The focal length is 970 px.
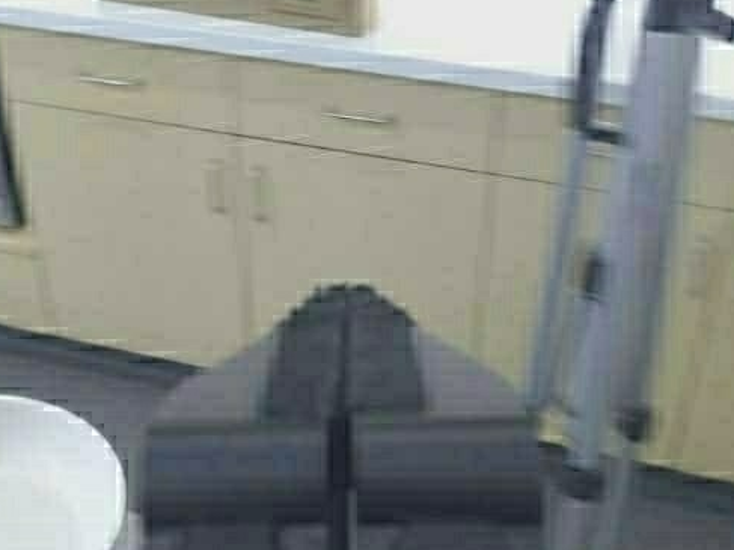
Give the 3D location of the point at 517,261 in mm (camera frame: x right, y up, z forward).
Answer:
(218, 20, 1401)

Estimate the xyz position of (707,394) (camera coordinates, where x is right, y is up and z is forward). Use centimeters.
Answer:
(51.7, -18.2, 146.3)

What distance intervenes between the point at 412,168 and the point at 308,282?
285 mm

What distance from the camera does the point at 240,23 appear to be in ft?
4.62

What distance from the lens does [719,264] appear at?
1.34m

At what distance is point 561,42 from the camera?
134.5 cm

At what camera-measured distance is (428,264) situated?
1455mm

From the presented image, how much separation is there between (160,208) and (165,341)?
0.28 m

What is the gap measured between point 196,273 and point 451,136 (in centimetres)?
52.4

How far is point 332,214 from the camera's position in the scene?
1.47 metres

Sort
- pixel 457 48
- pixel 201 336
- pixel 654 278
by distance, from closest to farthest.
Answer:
pixel 654 278 → pixel 457 48 → pixel 201 336

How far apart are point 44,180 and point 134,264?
7.95 inches

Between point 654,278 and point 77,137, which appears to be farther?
point 77,137

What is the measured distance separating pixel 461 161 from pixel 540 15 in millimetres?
270

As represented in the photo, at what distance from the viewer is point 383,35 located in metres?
1.36

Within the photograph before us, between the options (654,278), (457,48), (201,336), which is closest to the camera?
(654,278)

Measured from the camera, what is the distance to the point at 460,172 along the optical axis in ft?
4.45

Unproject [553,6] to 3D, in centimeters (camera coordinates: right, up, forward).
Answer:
(27.9, 40.3, 143.5)

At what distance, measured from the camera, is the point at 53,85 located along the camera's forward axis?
1.50m

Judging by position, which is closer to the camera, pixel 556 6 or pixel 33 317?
pixel 556 6

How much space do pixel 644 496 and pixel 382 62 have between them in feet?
2.89

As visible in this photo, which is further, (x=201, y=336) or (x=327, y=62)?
(x=201, y=336)

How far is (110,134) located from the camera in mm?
1515
